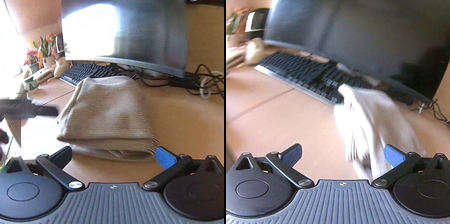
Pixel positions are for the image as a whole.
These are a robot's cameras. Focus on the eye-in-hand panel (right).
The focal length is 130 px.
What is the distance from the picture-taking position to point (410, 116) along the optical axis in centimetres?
38.2

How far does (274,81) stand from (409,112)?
449 millimetres

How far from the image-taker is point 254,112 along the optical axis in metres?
0.224

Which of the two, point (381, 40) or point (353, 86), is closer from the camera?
point (381, 40)

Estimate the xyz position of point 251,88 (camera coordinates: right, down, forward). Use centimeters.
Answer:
(-23.3, -6.5, 28.6)

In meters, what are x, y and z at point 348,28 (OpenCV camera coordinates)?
(0.028, -0.227, 0.299)

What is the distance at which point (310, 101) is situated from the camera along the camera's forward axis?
1.010ft

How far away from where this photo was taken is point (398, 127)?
0.678 ft

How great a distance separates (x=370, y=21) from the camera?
266 millimetres

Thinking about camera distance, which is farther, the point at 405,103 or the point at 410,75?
the point at 405,103

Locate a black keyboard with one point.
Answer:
(307,75)

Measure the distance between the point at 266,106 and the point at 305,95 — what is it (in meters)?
0.106

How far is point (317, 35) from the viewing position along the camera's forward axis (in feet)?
1.121

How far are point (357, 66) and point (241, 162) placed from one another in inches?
13.14

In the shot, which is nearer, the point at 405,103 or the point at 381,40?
the point at 381,40

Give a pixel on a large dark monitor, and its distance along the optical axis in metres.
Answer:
(368, 37), 0.288 metres

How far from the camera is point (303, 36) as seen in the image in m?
0.361

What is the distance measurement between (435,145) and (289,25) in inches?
24.33

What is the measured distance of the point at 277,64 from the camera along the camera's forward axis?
1.244 feet
